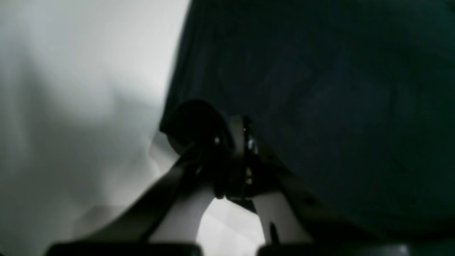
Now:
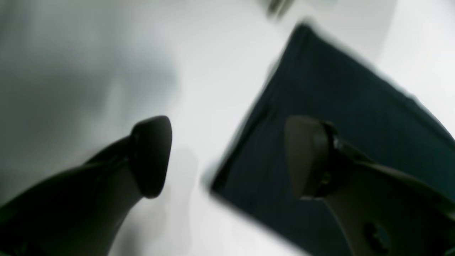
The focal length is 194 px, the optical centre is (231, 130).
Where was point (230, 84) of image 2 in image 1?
[165, 19]
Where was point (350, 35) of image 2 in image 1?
out of view
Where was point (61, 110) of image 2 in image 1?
[20, 106]
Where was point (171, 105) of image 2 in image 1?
[114, 63]
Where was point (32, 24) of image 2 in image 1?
out of view
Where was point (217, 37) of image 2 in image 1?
out of view
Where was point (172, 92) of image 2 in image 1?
[111, 51]
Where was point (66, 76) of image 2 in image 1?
[13, 76]
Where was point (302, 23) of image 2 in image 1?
out of view
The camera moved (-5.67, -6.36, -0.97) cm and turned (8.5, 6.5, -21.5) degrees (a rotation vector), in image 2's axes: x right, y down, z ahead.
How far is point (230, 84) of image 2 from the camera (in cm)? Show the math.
Same point in image 1: (165, 19)
Lens distortion: small
Without the rotation = (165, 19) rotated by (-8.5, -6.5, 21.5) degrees = (185, 32)
Shift in y = 32 - 84 = -52 px
Pixels from centre = 32 - 130 = -98 px
Depth = (focal length * move down - pixels from centre * move ahead) / shift = (194 * (-6.36) - (-98) * (-0.97)) / (-52) = (-1233.84 - 95.06) / (-52) = -1328.9 / (-52) = 25.6 cm
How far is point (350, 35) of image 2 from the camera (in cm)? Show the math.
Same point in image 1: out of view, so can't triangulate
Depth: about 34.2 cm
